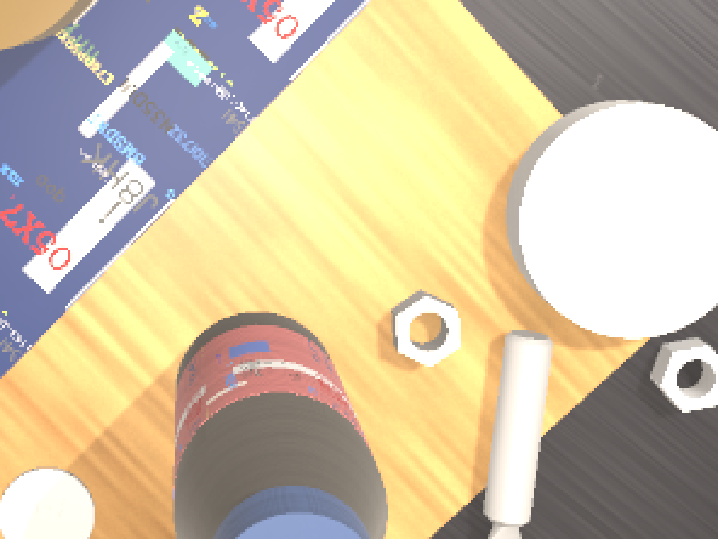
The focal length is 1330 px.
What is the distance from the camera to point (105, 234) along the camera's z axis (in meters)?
0.305

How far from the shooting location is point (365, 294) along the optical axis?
350mm

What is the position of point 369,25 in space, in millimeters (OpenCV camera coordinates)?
(3, -62, 337)

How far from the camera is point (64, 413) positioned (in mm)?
346

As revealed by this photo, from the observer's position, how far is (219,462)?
25.6 cm

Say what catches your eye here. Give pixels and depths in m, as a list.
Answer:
- nut (445, 336): 0.348 m
- bottle (268, 467): 0.249 m
- coin (47, 513): 0.348 m

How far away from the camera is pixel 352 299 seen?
1.148 feet

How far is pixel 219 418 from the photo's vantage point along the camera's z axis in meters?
0.270

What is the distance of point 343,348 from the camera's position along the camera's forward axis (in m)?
0.352

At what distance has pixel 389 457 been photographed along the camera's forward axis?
14.14 inches
